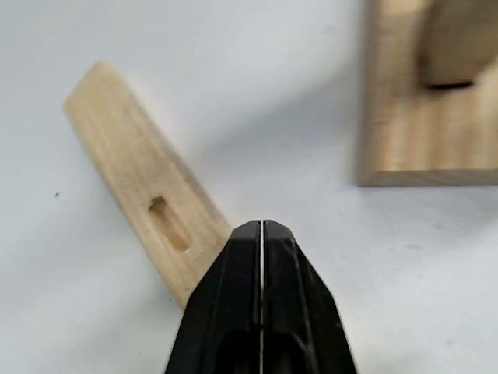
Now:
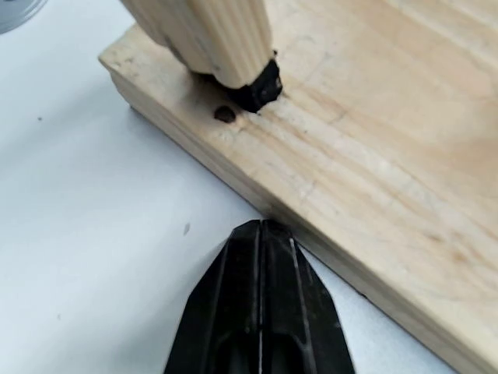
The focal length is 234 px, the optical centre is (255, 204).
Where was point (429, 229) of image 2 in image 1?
out of view
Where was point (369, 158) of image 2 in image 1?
out of view
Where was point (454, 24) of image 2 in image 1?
out of view
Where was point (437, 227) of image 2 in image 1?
out of view
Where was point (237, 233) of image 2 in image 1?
on the gripper
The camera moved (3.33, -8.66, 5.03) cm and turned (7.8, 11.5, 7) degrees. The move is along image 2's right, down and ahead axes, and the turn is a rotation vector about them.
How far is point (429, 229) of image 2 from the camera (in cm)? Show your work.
Match in image 1: out of view, so can't triangulate
Depth by eye: about 6.8 cm
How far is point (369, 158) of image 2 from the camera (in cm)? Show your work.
Match in image 1: out of view, so can't triangulate
Depth by eye: about 7.3 cm
